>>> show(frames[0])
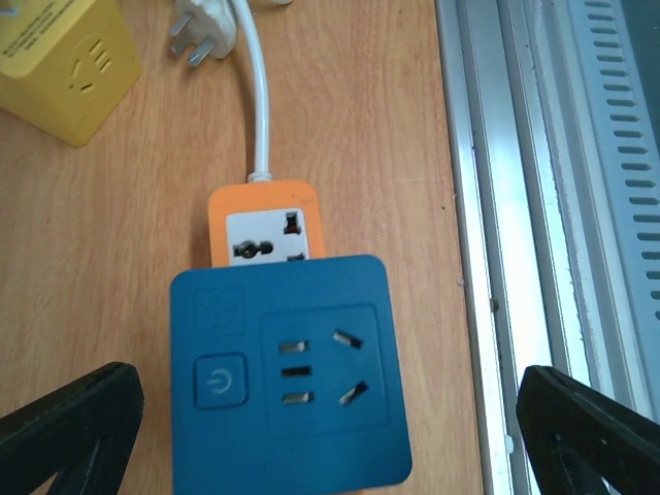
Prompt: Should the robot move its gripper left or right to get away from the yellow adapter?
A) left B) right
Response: B)

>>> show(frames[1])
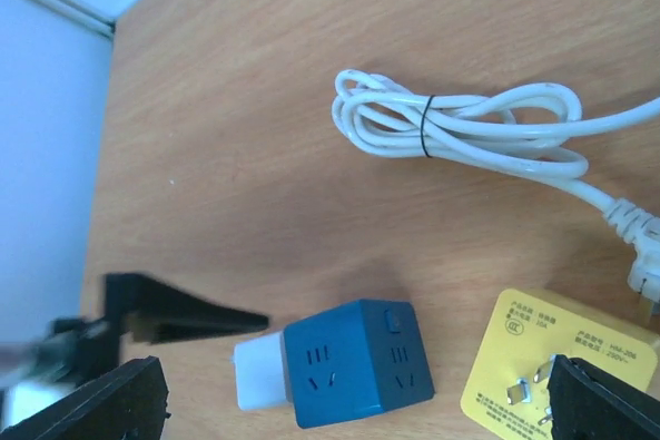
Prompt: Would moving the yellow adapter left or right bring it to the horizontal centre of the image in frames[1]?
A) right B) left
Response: B)

